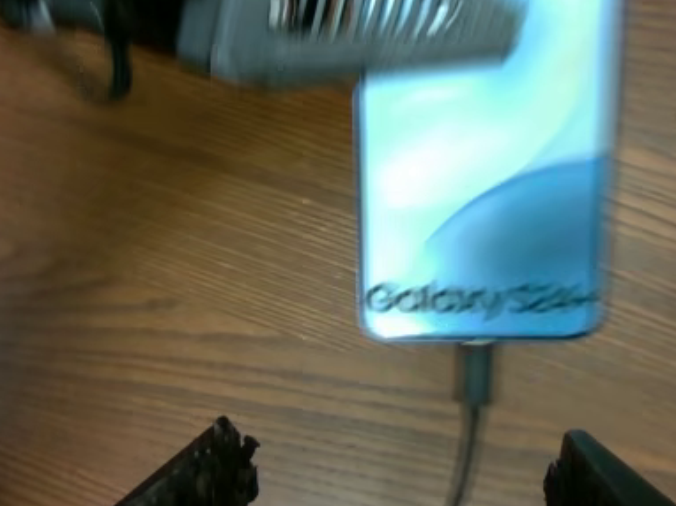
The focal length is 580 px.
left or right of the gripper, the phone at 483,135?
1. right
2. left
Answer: 1
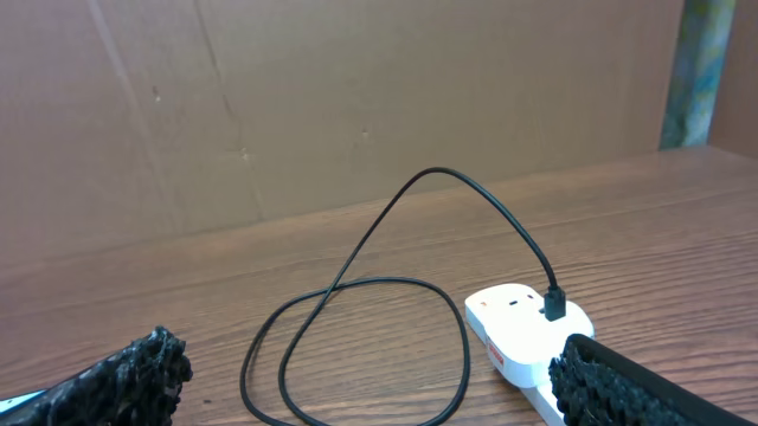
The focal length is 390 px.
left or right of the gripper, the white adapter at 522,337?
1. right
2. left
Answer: 1
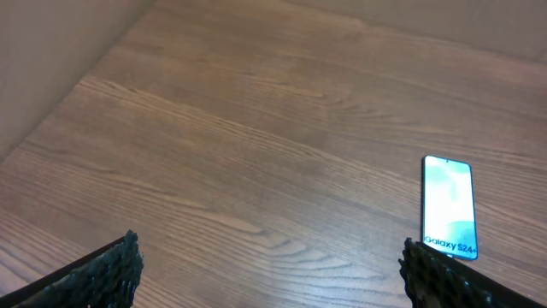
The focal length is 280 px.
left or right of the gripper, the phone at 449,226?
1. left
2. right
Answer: 2
